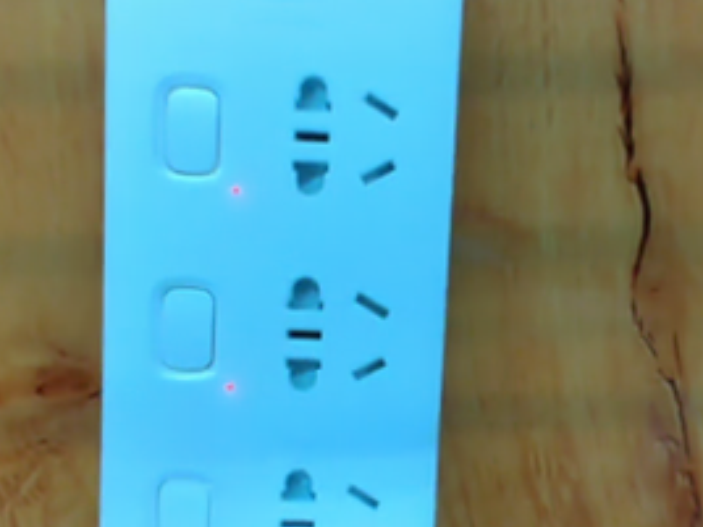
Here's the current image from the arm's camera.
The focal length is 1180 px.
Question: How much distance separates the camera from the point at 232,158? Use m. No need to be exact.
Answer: Maybe 0.25 meters.

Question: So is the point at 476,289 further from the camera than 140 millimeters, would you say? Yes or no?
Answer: Yes.

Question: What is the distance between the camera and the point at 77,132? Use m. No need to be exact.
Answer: It's roughly 0.28 meters from the lens.

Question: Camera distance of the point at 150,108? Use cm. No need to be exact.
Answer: Around 25 centimeters.

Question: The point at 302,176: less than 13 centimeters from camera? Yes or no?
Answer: No.

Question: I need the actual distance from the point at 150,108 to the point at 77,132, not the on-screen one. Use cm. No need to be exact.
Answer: roughly 4 centimeters

